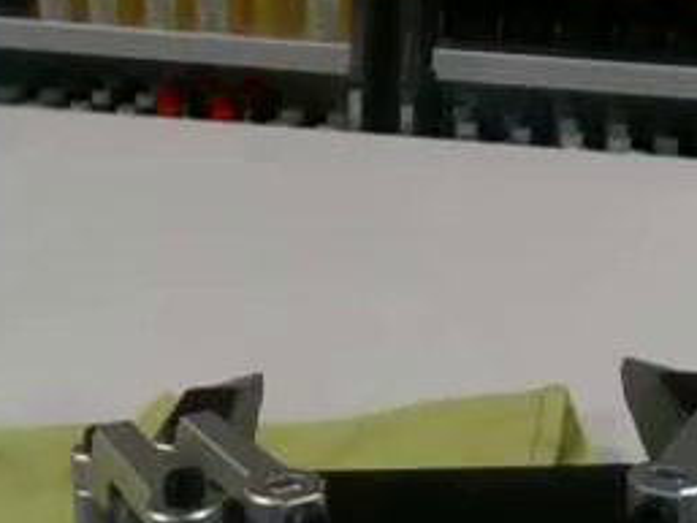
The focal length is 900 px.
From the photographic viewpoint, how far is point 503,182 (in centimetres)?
59.2

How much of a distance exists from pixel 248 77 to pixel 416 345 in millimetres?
999

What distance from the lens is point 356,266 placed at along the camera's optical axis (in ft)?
1.63

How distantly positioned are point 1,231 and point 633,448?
0.36m

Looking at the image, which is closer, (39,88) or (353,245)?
(353,245)

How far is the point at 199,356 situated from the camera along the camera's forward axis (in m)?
0.42

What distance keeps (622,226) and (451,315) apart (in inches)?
6.14

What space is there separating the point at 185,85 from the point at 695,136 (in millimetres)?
763

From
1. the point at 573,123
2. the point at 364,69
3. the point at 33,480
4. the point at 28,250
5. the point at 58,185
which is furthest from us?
the point at 573,123

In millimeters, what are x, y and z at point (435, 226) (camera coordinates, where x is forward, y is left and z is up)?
(540, -53, 22)

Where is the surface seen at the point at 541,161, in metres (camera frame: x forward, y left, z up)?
(0.624, -0.137, 0.071)

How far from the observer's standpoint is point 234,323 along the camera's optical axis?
447 millimetres

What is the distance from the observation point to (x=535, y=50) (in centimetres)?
111.3

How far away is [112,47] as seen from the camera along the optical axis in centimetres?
118.9

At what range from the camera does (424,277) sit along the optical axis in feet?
1.59

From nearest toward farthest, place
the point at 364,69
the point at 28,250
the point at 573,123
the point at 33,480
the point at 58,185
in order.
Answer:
the point at 33,480, the point at 28,250, the point at 58,185, the point at 364,69, the point at 573,123

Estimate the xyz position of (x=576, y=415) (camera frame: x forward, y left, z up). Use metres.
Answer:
(0.379, -0.097, -0.065)

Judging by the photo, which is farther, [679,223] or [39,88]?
[39,88]

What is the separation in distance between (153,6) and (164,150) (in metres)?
0.62

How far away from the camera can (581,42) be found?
1.12 metres

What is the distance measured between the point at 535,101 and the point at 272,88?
15.81 inches

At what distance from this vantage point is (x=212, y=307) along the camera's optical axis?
45.9 centimetres

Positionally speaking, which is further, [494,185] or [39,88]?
[39,88]
